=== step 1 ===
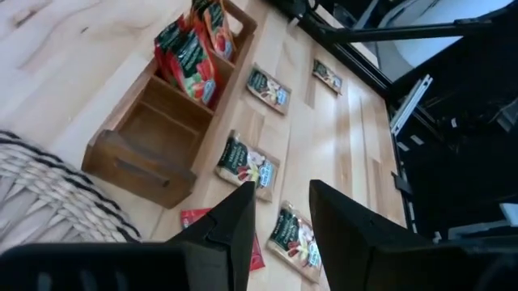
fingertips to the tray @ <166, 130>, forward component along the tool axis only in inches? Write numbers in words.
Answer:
six inches
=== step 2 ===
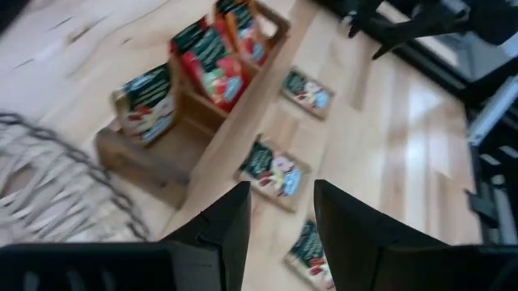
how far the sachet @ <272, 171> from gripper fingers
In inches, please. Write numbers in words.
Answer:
seven inches
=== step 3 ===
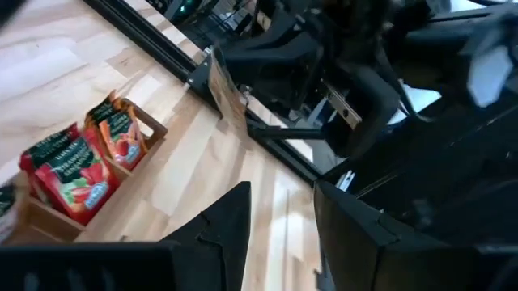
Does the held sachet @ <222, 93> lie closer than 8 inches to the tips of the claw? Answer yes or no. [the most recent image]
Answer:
yes
